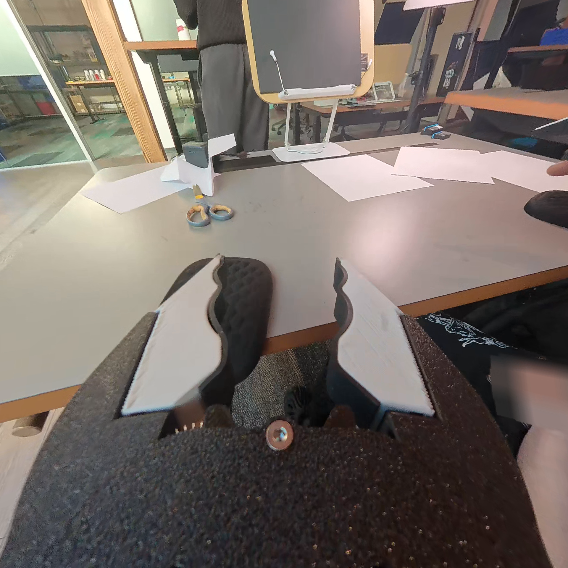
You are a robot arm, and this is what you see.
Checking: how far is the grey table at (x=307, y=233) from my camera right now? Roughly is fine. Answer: About 41 cm from the camera.
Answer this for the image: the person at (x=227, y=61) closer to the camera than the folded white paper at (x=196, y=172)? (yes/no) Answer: no
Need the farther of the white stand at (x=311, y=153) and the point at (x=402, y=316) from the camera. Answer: The white stand at (x=311, y=153) lies farther out.
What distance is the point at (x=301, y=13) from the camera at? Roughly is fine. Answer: Somewhere near 58 cm.
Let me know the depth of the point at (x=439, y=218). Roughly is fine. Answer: I'd say 43 cm.
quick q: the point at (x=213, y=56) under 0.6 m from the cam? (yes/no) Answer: no
